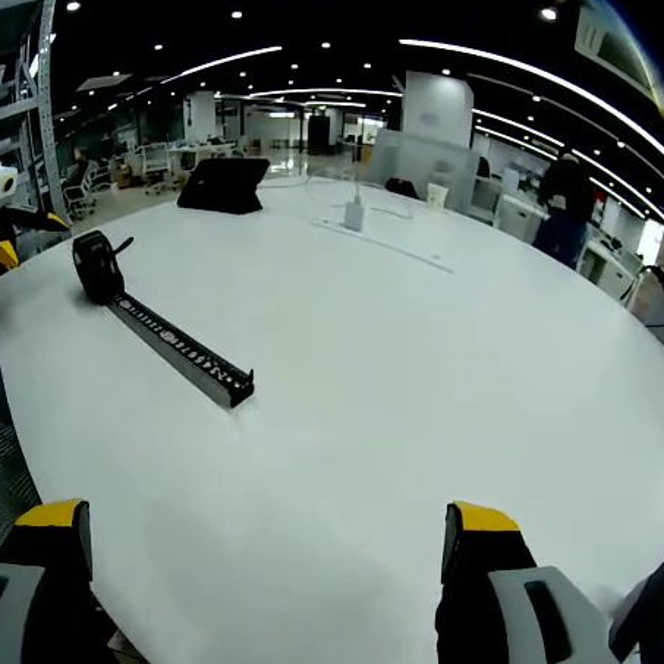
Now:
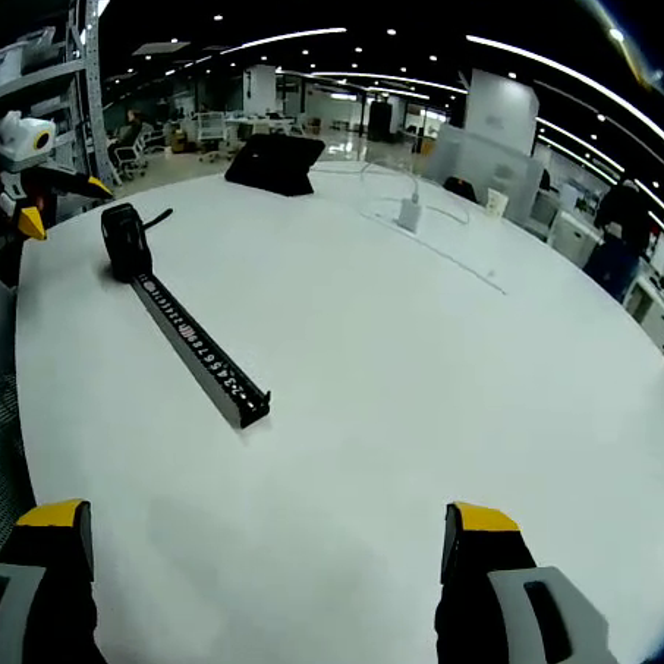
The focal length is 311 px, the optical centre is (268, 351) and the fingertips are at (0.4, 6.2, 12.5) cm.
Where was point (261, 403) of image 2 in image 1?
[246, 382]
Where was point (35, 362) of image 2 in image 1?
[23, 373]
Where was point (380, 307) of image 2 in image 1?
[339, 298]
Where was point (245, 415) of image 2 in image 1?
[234, 394]
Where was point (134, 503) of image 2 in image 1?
[128, 507]
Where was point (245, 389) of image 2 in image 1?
[229, 373]
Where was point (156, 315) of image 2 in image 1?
[135, 328]
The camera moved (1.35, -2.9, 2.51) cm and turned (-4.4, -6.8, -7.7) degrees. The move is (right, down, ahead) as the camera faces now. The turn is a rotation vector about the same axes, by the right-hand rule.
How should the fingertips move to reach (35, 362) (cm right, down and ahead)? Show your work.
In image 1: (23, 373)
Lens distortion: too large to triangulate
Estimated depth ≈ 24.6 cm
Right of the camera ≈ -23.0 cm
Down from the camera ≈ 1.1 cm
From the fingertips = (right, down, depth) - fingertips = (-23.0, 1.1, 24.6) - (0.4, 6.2, 12.5) = (-23.4, -5.1, 12.1) cm
Between the fingers? no
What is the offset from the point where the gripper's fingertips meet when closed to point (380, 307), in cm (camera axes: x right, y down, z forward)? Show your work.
In image 1: (339, 298)
Lens distortion: too large to triangulate
Estimated depth ≈ 30.4 cm
Right of the camera ≈ 11.6 cm
Down from the camera ≈ -4.6 cm
From the fingertips = (right, down, depth) - fingertips = (11.6, -4.6, 30.4) - (0.4, 6.2, 12.5) = (11.2, -10.8, 17.9) cm
Between the fingers? no
